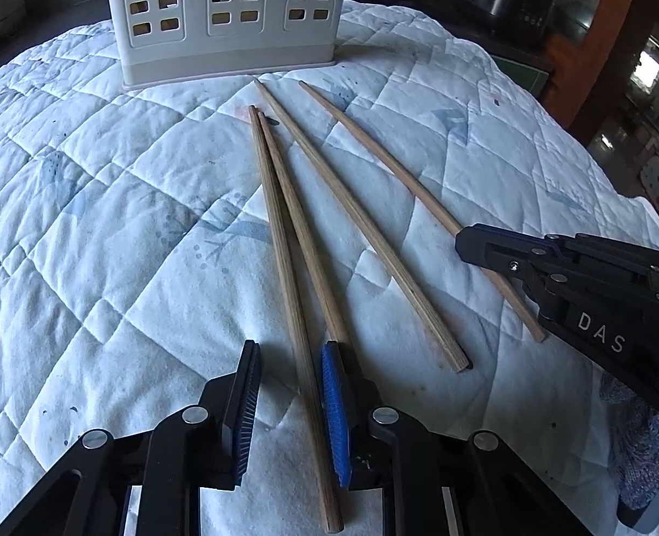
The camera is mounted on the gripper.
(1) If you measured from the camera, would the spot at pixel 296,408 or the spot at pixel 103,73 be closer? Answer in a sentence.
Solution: Of the spot at pixel 296,408 and the spot at pixel 103,73, the shallower in depth is the spot at pixel 296,408.
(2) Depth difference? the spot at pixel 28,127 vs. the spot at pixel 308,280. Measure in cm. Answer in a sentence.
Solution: Measured from the camera, the spot at pixel 28,127 sits behind the spot at pixel 308,280 by 3.2 centimeters.
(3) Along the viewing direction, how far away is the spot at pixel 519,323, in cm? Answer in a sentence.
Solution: In camera coordinates, the spot at pixel 519,323 has a depth of 15.4 centimeters.
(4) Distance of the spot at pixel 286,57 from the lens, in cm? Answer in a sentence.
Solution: The camera sees the spot at pixel 286,57 at a depth of 24.4 centimeters.
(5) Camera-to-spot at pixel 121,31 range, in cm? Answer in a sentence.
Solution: The image puts the spot at pixel 121,31 at a depth of 16.7 centimeters.
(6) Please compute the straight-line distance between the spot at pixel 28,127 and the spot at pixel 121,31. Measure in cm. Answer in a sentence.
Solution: The distance separating the spot at pixel 28,127 and the spot at pixel 121,31 is roughly 11.5 centimeters.
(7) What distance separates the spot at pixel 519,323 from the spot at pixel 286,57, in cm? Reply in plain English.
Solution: Straight-line distance, the spot at pixel 519,323 to the spot at pixel 286,57: 26.2 centimeters.
